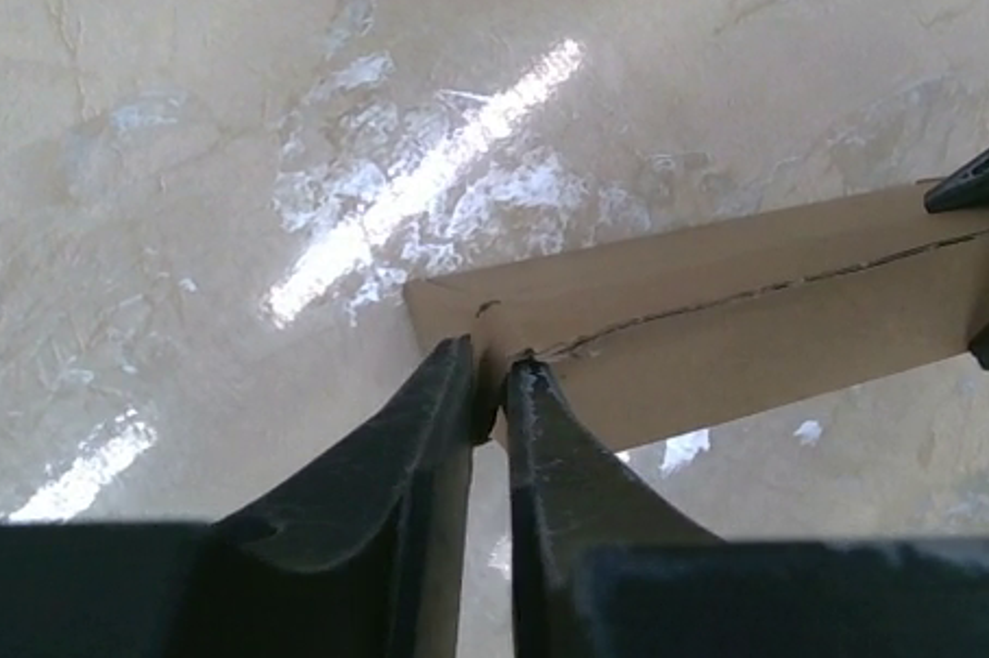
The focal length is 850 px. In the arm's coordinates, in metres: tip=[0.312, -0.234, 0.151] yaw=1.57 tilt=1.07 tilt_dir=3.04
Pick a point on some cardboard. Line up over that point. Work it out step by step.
Cardboard: at (700, 327)
Going straight down, the gripper lands at: (430, 382)
Gap right in the image ≈ 0.036 m
Gap up in the image ≈ 0.006 m
Image right, in the arm's axes = (cos(yaw), sin(yaw)) = (cos(1.57), sin(1.57)) = (0.001, 1.000)
Image up, in the arm's axes = (-sin(yaw), cos(yaw)) = (-1.000, 0.001)
Move = gap right × image right + gap up × image up = 0.036 × (0.001, 1.000) + 0.006 × (-1.000, 0.001) = (-0.006, 0.036) m
Target = tip + move = (0.312, -0.234) + (-0.006, 0.036) = (0.306, -0.198) m
Distance to move = √((-0.006)² + 0.036²) = 0.036 m
Already lined up (within 0.02 m)? 0.036 ≥ 0.02, so no
